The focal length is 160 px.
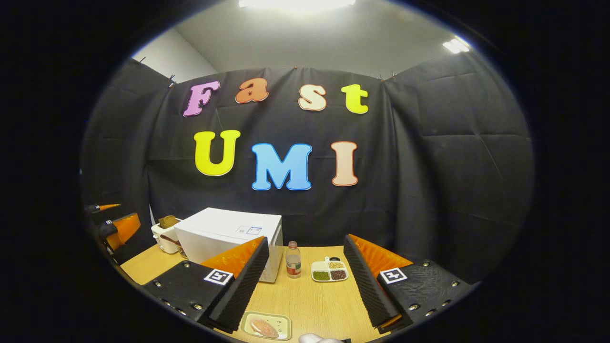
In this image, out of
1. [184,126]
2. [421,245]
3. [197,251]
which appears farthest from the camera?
[184,126]

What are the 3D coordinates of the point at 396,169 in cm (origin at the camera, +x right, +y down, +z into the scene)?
(59.7, -4.1, 87.8)

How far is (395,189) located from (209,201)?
4.069ft

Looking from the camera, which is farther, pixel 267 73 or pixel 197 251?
pixel 267 73

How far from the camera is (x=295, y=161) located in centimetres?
90.2

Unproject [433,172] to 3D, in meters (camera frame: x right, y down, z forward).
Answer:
(0.637, -0.013, 0.567)

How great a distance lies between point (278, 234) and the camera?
0.59 meters

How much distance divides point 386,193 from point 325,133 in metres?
0.61

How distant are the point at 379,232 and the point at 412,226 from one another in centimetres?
32.4

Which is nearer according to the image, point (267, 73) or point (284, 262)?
point (284, 262)

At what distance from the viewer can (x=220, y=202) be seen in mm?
843

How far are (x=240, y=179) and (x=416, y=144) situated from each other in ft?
3.48

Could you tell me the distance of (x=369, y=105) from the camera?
36.83 inches

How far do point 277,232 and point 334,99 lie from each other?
3.208 feet

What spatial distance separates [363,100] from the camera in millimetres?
935

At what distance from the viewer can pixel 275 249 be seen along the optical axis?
52.3 centimetres

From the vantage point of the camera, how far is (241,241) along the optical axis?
0.41 m

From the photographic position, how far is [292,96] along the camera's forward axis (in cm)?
88.9

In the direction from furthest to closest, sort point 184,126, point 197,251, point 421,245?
point 184,126, point 421,245, point 197,251

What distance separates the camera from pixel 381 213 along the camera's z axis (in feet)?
3.06

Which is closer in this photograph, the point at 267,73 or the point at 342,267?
the point at 342,267

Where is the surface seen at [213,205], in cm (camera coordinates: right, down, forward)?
(-59.0, 21.9, 83.4)

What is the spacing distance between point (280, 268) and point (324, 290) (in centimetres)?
23.8
